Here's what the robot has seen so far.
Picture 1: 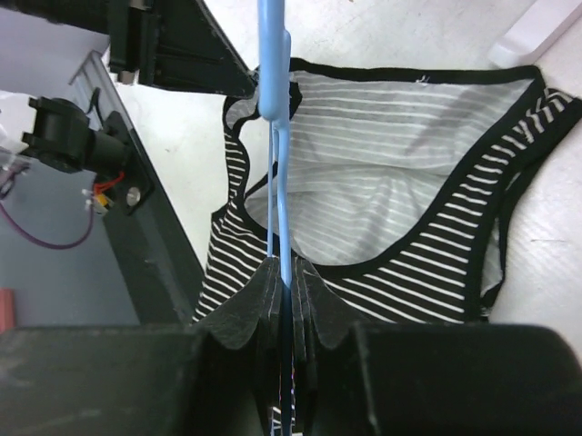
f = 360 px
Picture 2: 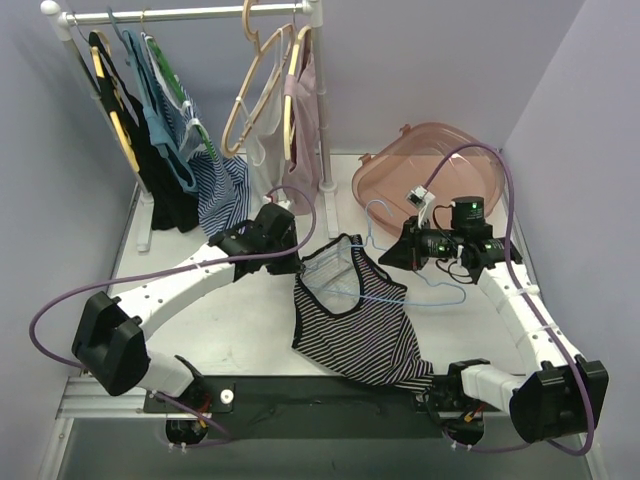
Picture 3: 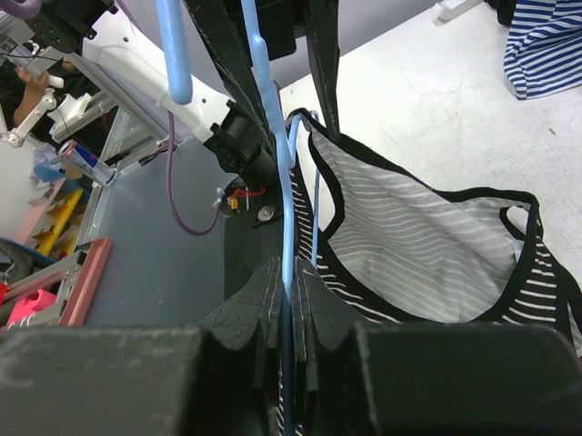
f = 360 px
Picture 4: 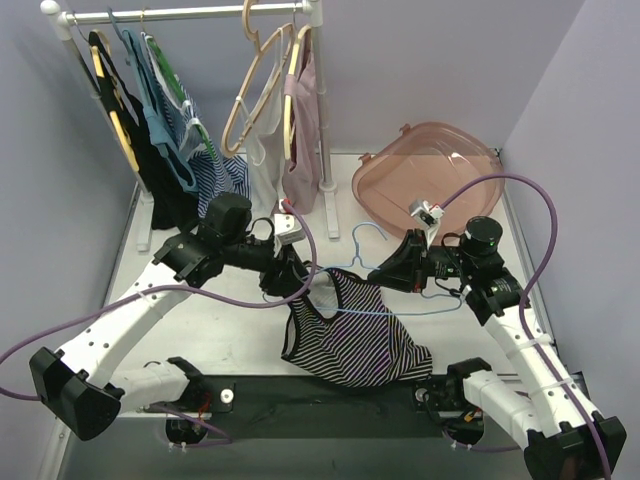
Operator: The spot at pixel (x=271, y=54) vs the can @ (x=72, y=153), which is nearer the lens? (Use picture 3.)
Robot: spot at pixel (x=271, y=54)
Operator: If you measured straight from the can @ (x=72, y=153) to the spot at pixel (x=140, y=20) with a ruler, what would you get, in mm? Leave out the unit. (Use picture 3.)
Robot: 371
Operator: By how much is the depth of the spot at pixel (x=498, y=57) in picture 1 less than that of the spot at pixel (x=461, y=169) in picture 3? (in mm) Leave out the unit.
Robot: 169
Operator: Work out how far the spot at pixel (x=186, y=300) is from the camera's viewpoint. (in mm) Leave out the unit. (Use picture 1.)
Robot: 454
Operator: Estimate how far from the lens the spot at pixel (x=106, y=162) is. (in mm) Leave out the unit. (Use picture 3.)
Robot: 1049
